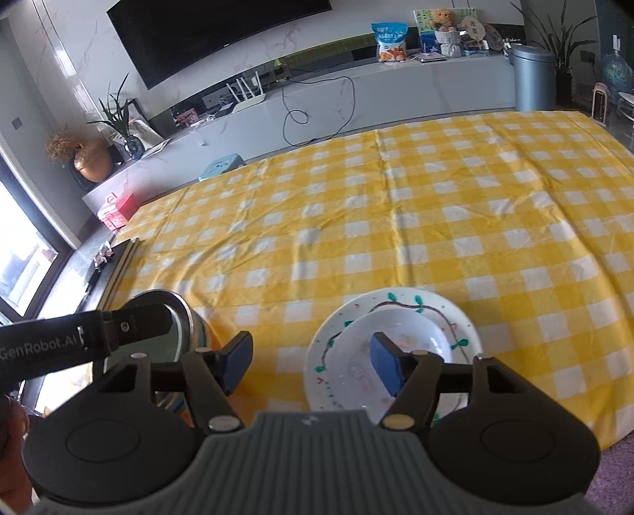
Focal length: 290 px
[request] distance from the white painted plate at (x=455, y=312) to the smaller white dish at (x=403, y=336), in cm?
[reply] About 4.8 cm apart.
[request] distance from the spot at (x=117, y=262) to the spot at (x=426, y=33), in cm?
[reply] About 176.0 cm apart.
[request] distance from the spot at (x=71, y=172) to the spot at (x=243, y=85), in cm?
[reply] About 155.6 cm apart.
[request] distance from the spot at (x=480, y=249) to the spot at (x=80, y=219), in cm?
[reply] About 275.1 cm apart.
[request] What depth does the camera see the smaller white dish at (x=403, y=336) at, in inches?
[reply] I'd say 9.1 in.
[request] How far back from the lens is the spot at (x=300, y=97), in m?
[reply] About 1.347 m from the camera.
